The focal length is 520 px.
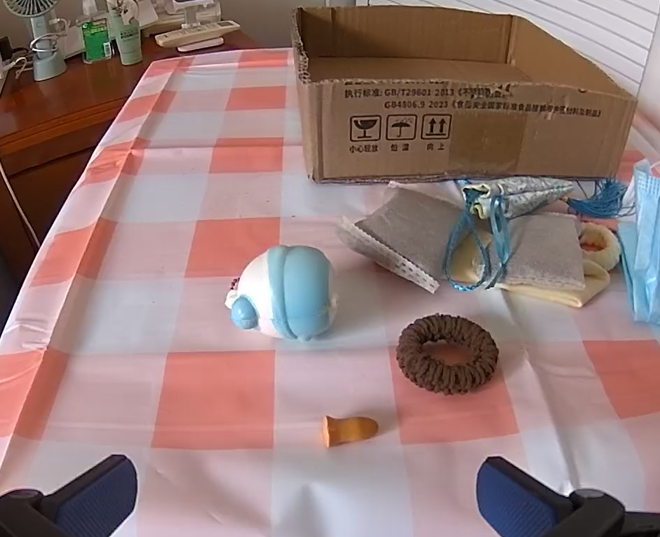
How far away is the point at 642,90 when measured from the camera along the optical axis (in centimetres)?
53.0

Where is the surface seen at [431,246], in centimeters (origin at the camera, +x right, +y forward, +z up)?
(5.6, 28.7, 1.3)

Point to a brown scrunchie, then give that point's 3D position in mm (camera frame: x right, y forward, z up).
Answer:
(447, 355), at (58, 248, -41)

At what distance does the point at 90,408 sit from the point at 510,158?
1.056 feet

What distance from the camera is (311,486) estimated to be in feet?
0.657

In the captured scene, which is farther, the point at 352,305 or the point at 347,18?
the point at 347,18

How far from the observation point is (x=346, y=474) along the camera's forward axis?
0.674 feet

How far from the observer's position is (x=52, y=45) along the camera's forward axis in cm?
72.6

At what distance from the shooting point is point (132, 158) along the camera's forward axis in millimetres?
393

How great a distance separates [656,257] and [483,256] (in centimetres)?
10.5

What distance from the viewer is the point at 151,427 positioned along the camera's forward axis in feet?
0.724

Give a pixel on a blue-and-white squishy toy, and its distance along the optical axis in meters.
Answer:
(287, 294), 0.237 meters

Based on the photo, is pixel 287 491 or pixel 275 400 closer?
pixel 287 491

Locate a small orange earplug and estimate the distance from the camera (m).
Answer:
(349, 429), 0.214 m

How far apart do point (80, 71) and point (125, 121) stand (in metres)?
0.386

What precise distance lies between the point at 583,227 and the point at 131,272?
11.37 inches

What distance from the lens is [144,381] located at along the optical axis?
24.2cm

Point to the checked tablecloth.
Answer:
(216, 406)

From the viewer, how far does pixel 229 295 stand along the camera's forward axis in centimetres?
26.2

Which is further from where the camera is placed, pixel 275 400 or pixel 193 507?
pixel 275 400

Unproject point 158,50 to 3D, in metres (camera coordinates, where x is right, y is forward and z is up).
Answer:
(-0.277, 0.782, 0.369)
